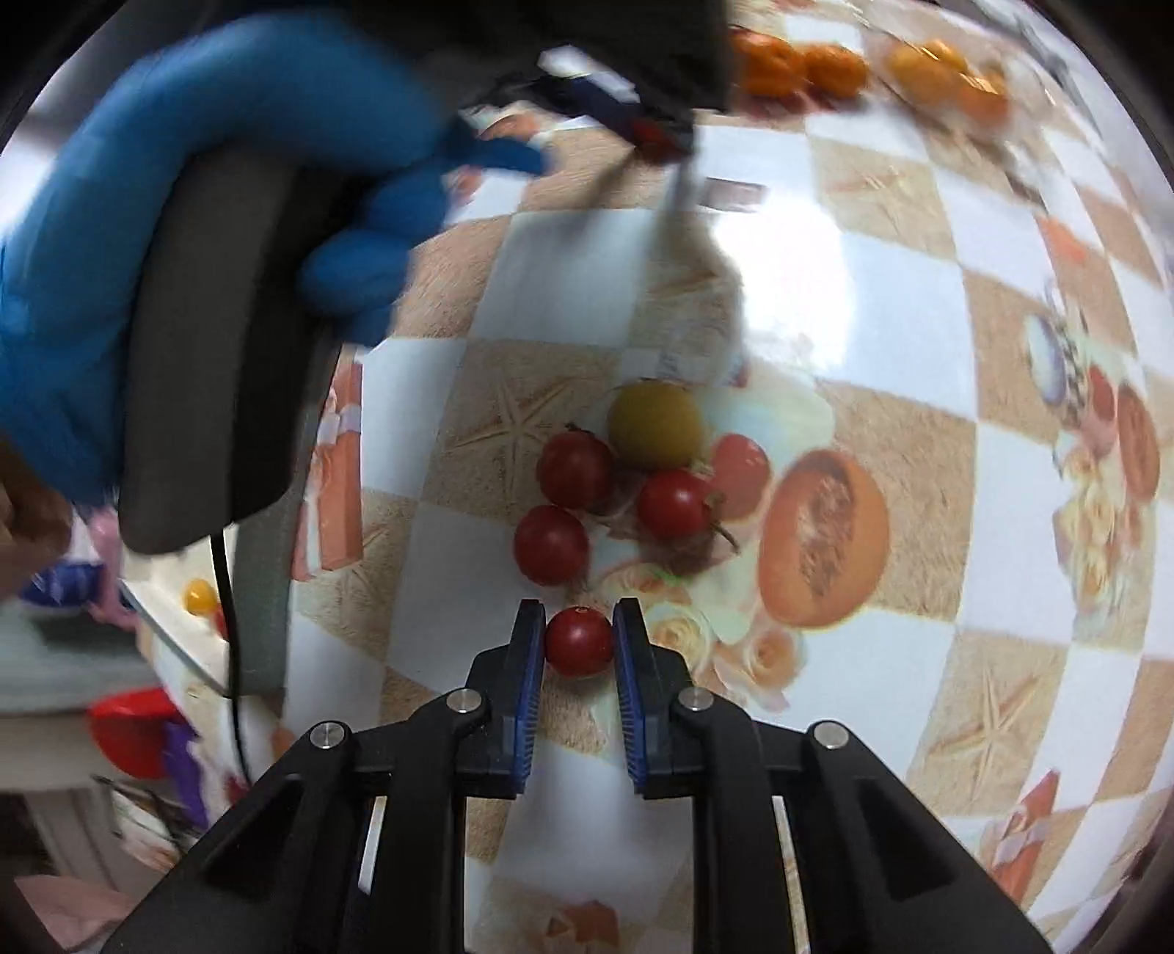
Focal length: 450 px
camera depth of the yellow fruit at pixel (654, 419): 11.7 centimeters
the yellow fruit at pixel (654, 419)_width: 2.7 centimeters
